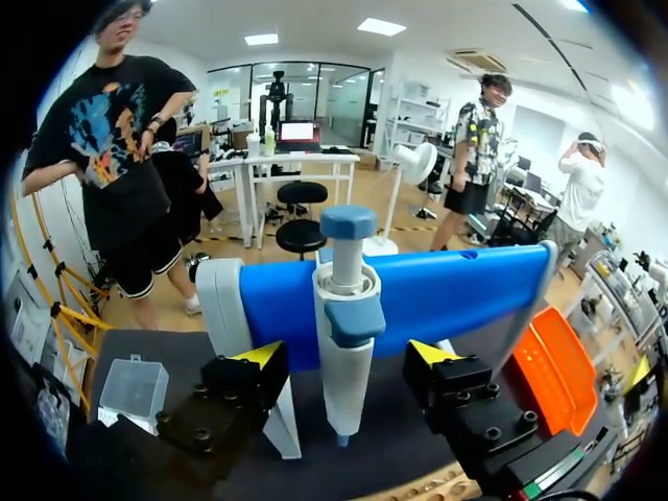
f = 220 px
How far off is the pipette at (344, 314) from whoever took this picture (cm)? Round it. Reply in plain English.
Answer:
7 centimetres, roughly.
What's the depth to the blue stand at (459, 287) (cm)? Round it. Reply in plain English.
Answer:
I'd estimate 13 centimetres.
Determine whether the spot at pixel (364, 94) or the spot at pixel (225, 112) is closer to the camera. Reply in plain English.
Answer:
The spot at pixel (225, 112), by the look of it.
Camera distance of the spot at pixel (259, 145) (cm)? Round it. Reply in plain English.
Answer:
Close to 128 centimetres.
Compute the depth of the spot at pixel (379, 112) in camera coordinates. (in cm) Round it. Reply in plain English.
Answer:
It's 383 centimetres away.
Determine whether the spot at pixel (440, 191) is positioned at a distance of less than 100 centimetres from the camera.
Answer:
Nope
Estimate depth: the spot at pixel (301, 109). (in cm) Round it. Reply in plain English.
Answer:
About 436 centimetres.
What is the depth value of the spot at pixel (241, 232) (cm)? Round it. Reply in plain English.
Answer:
Estimated at 191 centimetres.
